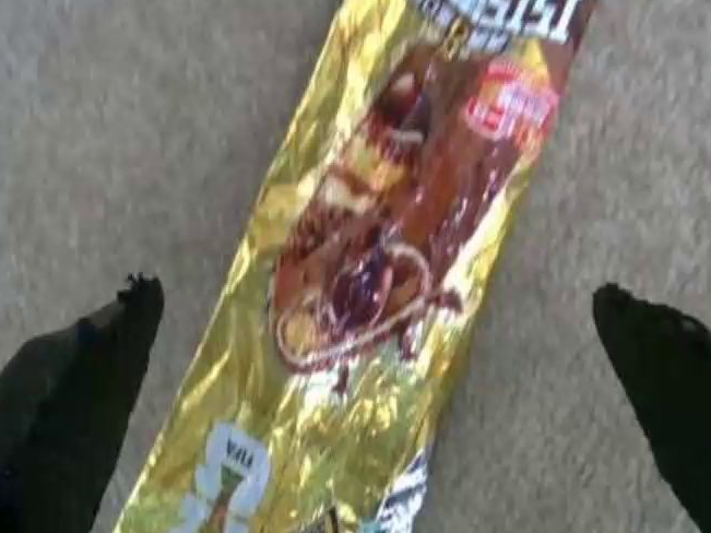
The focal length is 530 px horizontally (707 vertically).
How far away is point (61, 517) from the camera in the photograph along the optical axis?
82 mm

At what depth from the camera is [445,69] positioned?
16.1cm

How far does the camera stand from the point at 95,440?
94 mm

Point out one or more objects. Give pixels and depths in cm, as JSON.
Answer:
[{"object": "brown-and-gold snack wrapper", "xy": [370, 275], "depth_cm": 15.0}]

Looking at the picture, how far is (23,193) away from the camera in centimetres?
16.1

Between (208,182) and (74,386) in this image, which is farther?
(208,182)

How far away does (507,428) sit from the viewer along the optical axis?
152 millimetres

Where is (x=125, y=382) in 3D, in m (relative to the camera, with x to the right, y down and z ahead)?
(-0.048, 0.018, 0.108)

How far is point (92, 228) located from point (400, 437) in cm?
10.3

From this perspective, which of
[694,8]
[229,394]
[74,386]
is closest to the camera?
[74,386]

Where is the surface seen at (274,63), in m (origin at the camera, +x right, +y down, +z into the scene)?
(-0.026, -0.048, 0.169)

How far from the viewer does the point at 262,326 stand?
0.144m

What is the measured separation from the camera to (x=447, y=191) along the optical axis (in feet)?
0.510

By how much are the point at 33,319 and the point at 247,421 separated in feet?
0.235

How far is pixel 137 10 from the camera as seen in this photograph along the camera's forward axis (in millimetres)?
171

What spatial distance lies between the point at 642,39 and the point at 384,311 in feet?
0.353

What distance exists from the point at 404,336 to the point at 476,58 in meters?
0.067

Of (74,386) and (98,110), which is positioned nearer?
(74,386)
